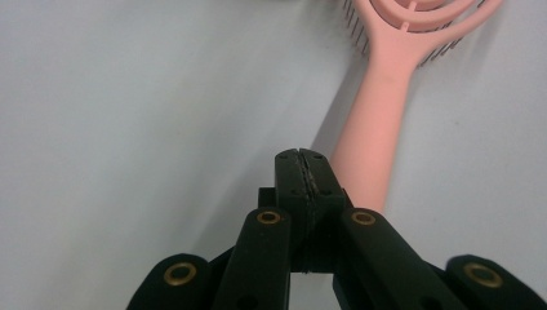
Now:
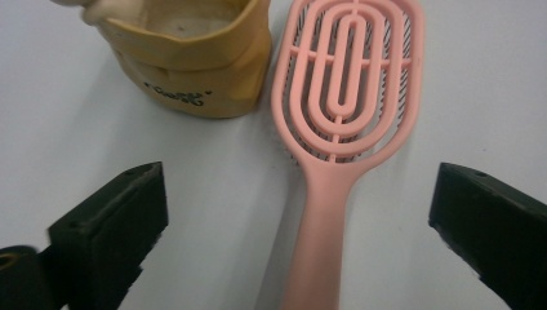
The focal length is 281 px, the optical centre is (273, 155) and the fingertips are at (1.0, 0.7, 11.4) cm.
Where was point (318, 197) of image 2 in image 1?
[382, 62]
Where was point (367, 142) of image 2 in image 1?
[447, 12]
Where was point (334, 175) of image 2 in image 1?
[404, 43]
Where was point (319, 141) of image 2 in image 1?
[394, 5]
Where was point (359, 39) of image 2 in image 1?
out of view
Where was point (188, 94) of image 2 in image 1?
out of view
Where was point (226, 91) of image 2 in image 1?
out of view
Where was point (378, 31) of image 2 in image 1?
out of view
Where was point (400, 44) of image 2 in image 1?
out of view
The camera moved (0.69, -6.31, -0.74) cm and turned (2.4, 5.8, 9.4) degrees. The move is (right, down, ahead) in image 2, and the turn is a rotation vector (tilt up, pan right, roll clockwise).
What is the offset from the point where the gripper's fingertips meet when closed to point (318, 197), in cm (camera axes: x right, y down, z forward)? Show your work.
In image 1: (382, 62)
Lens distortion: small
With the camera's turn undone = (382, 62) rotated by (-2.4, -5.8, -9.4) degrees = (335, 64)
Disparity in y = 64 - 197 = -133 px
Pixels from centre = 64 - 155 = -91 px
Depth = (focal length * move down - pixels from centre * move ahead) / disparity = (281 * (-6.31) - (-91) * (-0.74)) / (-133) = (-1773.11 - 67.34) / (-133) = -1840.45 / (-133) = 13.8 cm
Right of the camera = (x - centre x) * depth / focal length = (318 - 273) * 13.8 / 281 = 2.2 cm
Down from the camera = (y - centre y) * depth / focal length = (197 - 155) * 13.8 / 281 = 2.1 cm
Offset = (right, down, depth) - fingertips = (2.2, 2.1, 13.8) - (1.0, 0.7, 11.4) = (1.2, 1.4, 2.4) cm
Between the fingers? no
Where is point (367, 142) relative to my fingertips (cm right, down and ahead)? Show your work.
In image 1: (447, 12)
Lens distortion: small
With the camera's turn undone = (447, 12) rotated by (-2.4, -5.8, -9.4) degrees = (384, 11)
Disparity in y = 11 - 142 = -131 px
Pixels from centre = 11 - 155 = -144 px
Depth = (focal length * move down - pixels from centre * move ahead) / disparity = (281 * (-6.31) - (-144) * (-0.74)) / (-131) = (-1773.11 - 106.56) / (-131) = -1879.67 / (-131) = 14.3 cm
Right of the camera = (x - centre x) * depth / focal length = (367 - 273) * 14.3 / 281 = 4.8 cm
Down from the camera = (y - centre y) * depth / focal length = (142 - 155) * 14.3 / 281 = -0.7 cm
Offset = (right, down, depth) - fingertips = (4.8, -0.7, 14.3) - (1.0, 0.7, 11.4) = (3.8, -1.4, 2.9) cm
Between the fingers? no
